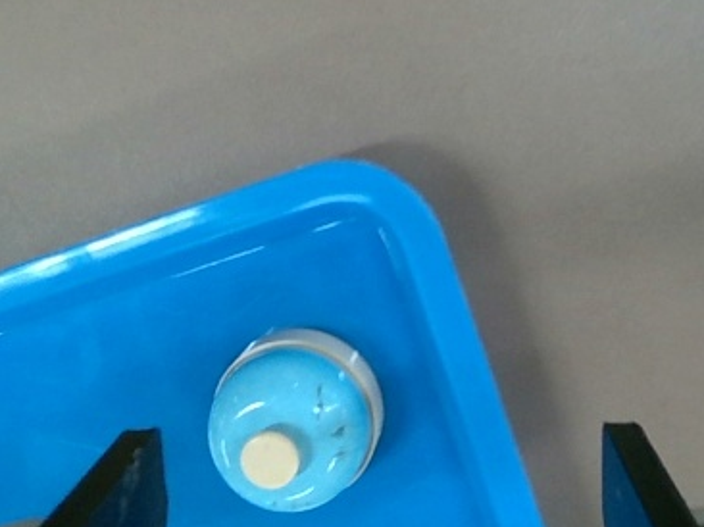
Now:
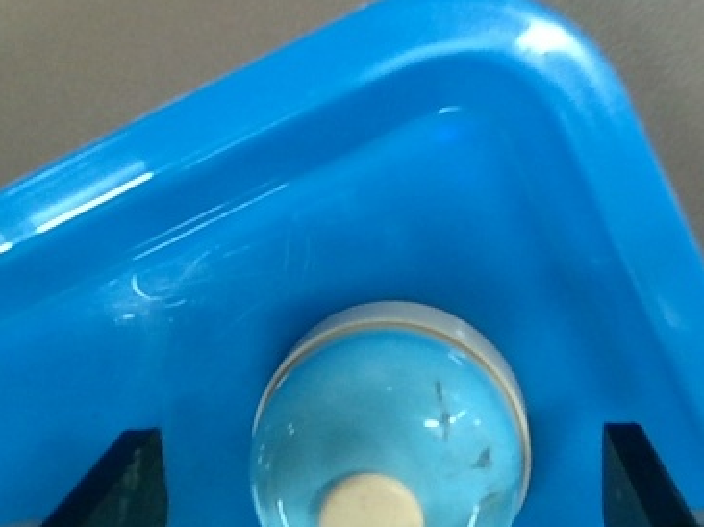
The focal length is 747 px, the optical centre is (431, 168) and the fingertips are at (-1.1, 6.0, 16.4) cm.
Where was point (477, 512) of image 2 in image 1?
[335, 460]
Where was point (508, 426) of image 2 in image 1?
[361, 414]
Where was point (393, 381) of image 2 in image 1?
[294, 382]
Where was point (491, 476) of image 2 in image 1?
[343, 441]
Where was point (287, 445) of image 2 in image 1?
[231, 411]
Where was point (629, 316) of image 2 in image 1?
[440, 363]
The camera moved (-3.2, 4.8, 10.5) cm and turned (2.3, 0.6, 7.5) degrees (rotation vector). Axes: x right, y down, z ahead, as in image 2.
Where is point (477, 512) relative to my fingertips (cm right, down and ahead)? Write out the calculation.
Match in image 1: (335, 460)
Lens distortion: small
Without the rotation = (335, 460) rotated by (-2.3, -0.6, -7.5) degrees = (367, 506)
Parallax in x = 367 - 477 = -110 px
Pixels from centre = 367 - 431 = -64 px
Depth = (focal length * move right - pixels from centre * move ahead) / parallax = (747 * (-3.2) - (-64) * 10.5) / (-110) = (-2390.4 - (-672)) / (-110) = -1718.4 / (-110) = 15.6 cm
Right of the camera = (x - centre x) * depth / focal length = (477 - 431) * 15.6 / 747 = 1.0 cm
Down from the camera = (y - centre y) * depth / focal length = (512 - 168) * 15.6 / 747 = 7.2 cm
From the fingertips = (right, down, depth) - fingertips = (1.0, 7.2, 15.6) - (-1.1, 6.0, 16.4) = (2.1, 1.2, -0.8) cm
Would the fingertips close on that exact spot? maybe
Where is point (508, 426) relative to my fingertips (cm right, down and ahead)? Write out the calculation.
Match in image 1: (361, 414)
Lens distortion: small
Without the rotation = (361, 414) rotated by (-2.3, -0.6, -7.5) degrees = (387, 456)
Parallax in x = 387 - 508 = -121 px
Pixels from centre = 387 - 431 = -44 px
Depth = (focal length * move right - pixels from centre * move ahead) / parallax = (747 * (-3.2) - (-44) * 10.5) / (-121) = (-2390.4 - (-462)) / (-121) = -1928.4 / (-121) = 15.9 cm
Right of the camera = (x - centre x) * depth / focal length = (508 - 431) * 15.9 / 747 = 1.6 cm
Down from the camera = (y - centre y) * depth / focal length = (426 - 168) * 15.9 / 747 = 5.5 cm
From the fingertips = (right, down, depth) - fingertips = (1.6, 5.5, 15.9) - (-1.1, 6.0, 16.4) = (2.7, -0.5, -0.5) cm
Would the fingertips close on that exact spot? maybe
